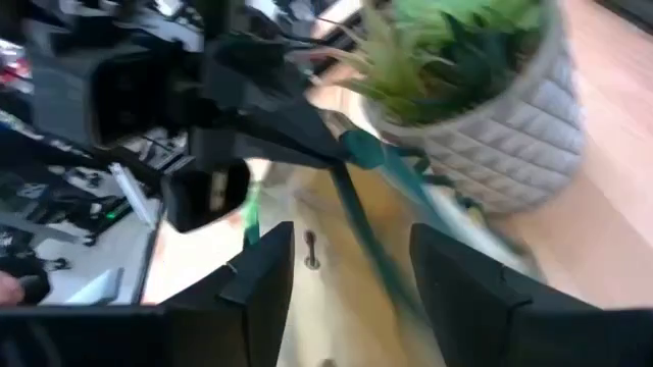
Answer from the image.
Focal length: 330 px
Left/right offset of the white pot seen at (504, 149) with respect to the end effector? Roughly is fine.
Right by 0.10 metres
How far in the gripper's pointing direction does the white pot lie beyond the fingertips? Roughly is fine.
Roughly 0.10 metres
